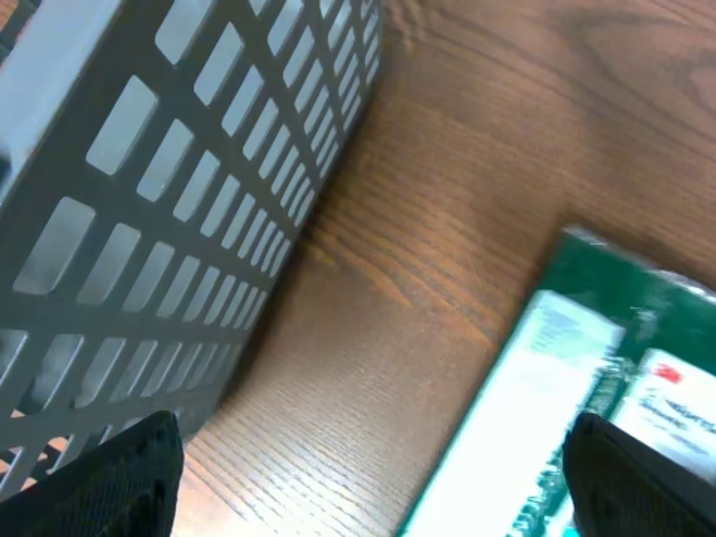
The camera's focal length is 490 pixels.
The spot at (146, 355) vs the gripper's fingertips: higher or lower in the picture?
higher

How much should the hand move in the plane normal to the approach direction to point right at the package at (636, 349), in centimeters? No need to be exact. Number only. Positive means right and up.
(+16, -10)

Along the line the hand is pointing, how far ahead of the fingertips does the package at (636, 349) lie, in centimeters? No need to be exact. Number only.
17

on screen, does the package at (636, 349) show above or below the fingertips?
above

